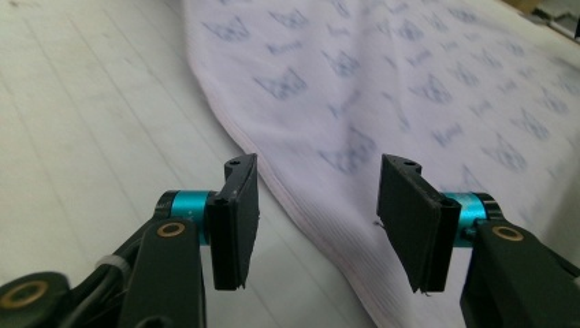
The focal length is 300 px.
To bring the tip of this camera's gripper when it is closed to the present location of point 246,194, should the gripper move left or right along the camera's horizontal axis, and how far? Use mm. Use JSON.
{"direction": "left", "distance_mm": 21}

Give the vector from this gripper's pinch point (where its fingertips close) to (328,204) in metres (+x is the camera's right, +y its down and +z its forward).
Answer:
(0.008, 0.011, 0.019)

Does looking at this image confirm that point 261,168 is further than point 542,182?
No

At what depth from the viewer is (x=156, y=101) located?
14.7cm

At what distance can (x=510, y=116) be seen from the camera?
21.7 centimetres

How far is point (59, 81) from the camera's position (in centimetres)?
14.1

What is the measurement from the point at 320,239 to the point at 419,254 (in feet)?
0.17

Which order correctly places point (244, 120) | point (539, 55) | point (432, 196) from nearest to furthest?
point (432, 196) < point (244, 120) < point (539, 55)

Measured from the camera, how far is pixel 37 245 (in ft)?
0.32

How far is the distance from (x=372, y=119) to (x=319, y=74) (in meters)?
0.04

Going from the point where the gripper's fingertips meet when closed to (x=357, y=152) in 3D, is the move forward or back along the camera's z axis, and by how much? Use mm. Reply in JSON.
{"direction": "forward", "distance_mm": 36}

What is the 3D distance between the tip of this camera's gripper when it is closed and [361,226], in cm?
3.2

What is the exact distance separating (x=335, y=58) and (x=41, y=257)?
185 millimetres

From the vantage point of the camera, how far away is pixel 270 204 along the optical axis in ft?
0.42

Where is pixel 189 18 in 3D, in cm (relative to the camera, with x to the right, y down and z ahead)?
(-6.4, -9.2, 18.6)

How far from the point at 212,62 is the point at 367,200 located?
0.12 m

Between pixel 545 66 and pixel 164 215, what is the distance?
373 mm

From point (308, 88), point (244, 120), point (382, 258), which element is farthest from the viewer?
point (308, 88)

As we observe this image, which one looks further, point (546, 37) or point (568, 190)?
point (546, 37)

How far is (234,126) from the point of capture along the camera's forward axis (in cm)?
14.8

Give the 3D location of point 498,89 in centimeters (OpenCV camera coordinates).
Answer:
(16.8, -6.0, 23.8)

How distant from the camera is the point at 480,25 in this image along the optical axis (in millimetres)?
314

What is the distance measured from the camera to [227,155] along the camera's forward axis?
0.452ft

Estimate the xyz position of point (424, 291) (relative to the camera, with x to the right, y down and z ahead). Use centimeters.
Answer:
(3.4, 3.2, 7.4)

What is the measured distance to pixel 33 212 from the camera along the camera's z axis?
0.10m

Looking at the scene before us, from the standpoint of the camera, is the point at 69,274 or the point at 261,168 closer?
the point at 69,274

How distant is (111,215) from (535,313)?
123 millimetres
